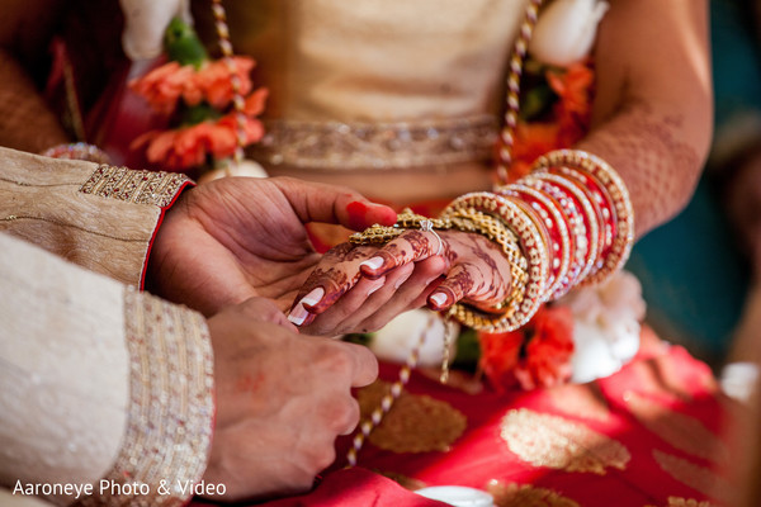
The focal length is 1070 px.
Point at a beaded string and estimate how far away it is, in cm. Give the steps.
Pixel: (387, 399)
Edges: (349, 465), (434, 317)
Apparent span = √((434 − 349)² + (465 − 317)²) = 171 px
Actual span ≈ 9.7 cm
Depth = focal length × actual span ÷ apparent span = 1070 × 9.7 ÷ 171 = 60.7 cm
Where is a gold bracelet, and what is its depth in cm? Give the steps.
Pixel: (608, 197)
Edges: (573, 150), (625, 261)
Apparent span = √((625 − 573)² + (261 − 150)²) = 123 px
Actual span ≈ 7.1 cm
Depth = focal length × actual span ÷ apparent span = 1070 × 7.1 ÷ 123 = 61.8 cm
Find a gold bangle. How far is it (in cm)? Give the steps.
Pixel: (528, 250)
Edges: (499, 195), (518, 327)
Apparent span = √((518 − 499)² + (327 − 195)²) = 133 px
Actual span ≈ 7.0 cm
Depth = focal length × actual span ÷ apparent span = 1070 × 7.0 ÷ 133 = 56.3 cm
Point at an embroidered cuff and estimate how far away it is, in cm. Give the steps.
Pixel: (136, 185)
Edges: (85, 181), (190, 183)
Apparent span = √((190 − 85)² + (183 − 181)²) = 105 px
Actual span ≈ 5.1 cm
Depth = focal length × actual span ÷ apparent span = 1070 × 5.1 ÷ 105 = 52.0 cm
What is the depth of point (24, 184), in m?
0.515
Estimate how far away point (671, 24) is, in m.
0.706
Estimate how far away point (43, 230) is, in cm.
50.8
